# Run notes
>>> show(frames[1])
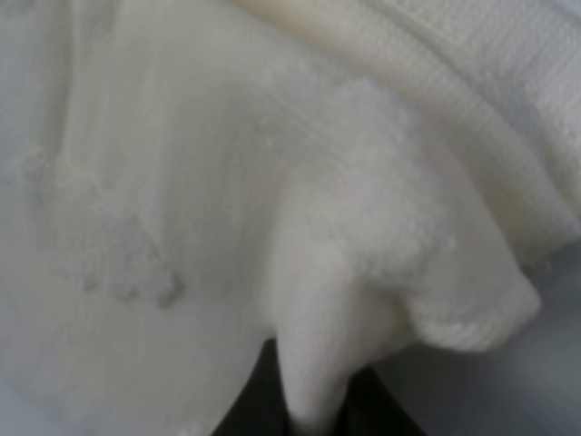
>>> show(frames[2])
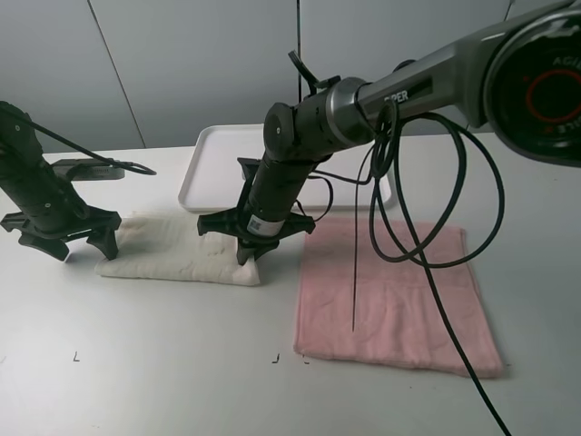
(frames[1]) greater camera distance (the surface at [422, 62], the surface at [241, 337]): the surface at [241, 337]
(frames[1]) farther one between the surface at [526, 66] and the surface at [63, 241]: the surface at [63, 241]
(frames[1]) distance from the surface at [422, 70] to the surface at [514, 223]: 2.9 centimeters
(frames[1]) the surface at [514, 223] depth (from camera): 9.1 centimeters
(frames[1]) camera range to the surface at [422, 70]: 8.8 centimeters
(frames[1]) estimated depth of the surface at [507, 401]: 10.6 centimeters
